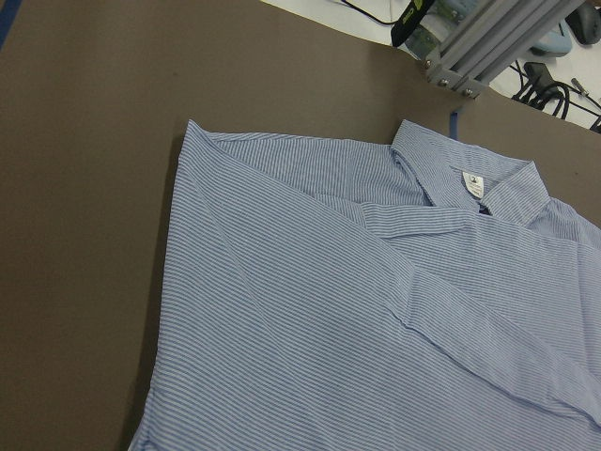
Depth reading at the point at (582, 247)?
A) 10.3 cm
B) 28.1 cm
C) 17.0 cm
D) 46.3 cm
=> D
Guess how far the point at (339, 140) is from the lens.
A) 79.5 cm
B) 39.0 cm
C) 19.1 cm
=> B
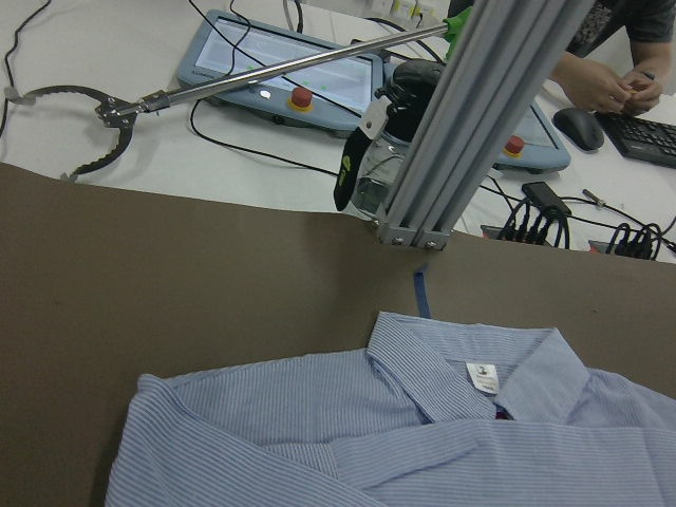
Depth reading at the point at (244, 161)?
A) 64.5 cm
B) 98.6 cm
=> A
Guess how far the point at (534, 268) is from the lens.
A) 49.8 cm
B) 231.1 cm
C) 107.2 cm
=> A
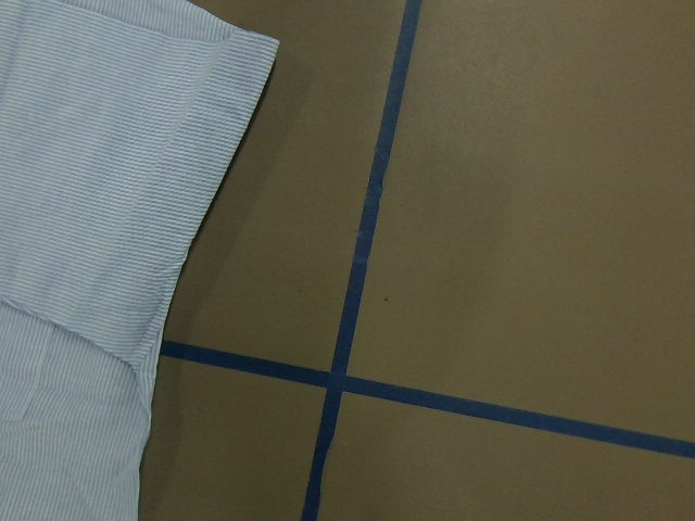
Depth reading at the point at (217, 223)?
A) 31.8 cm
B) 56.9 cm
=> A
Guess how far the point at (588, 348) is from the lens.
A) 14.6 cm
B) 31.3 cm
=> B
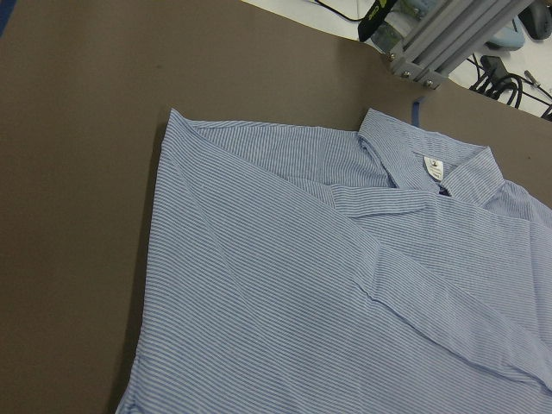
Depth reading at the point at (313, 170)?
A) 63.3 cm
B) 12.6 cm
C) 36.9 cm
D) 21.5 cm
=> C
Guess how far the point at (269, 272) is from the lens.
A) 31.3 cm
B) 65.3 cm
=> A
